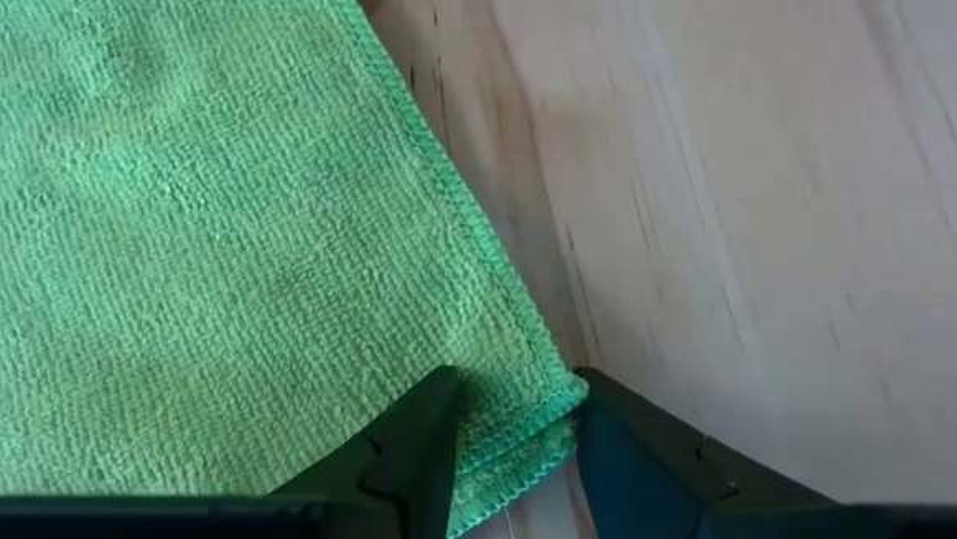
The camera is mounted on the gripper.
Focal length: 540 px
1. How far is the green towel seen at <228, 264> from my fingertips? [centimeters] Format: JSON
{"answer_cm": 6.9}
